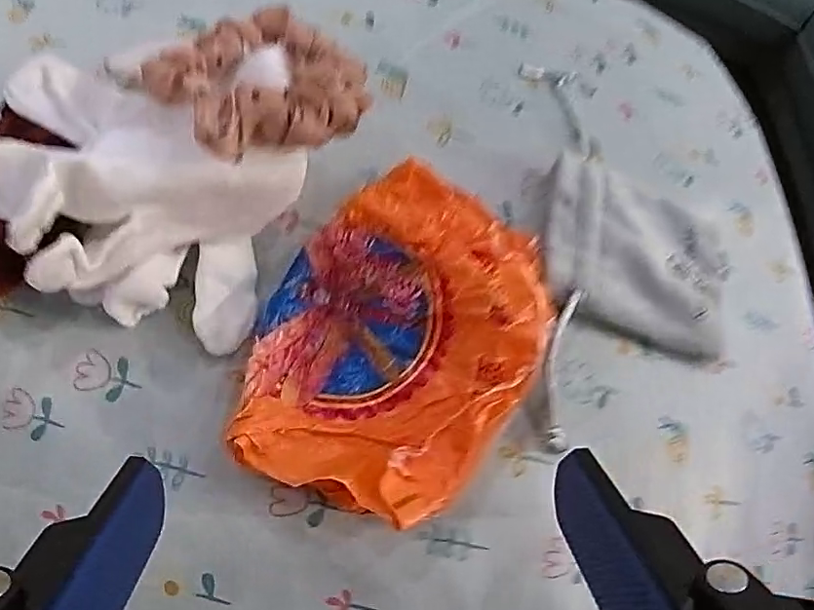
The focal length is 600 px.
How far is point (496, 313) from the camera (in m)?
0.194
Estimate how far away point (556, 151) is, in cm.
26.1
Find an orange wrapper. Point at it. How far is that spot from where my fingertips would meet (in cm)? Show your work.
Where the fingertips would meet: pixel (353, 451), depth: about 13.1 cm
Orange wrapper: pixel (404, 332), depth: about 20.3 cm
Forward = object depth - fingertip depth = 20.3 - 13.1 = 7.2 cm
Right of the fingertips: about 1.7 cm
Down from the fingertips: about -2.2 cm
Distance = sqrt(forward^2 + right^2 + down^2) = sqrt(7.2^2 + 1.7^2 + (-2.2)^2) = 7.7 cm
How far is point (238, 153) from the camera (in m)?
0.158
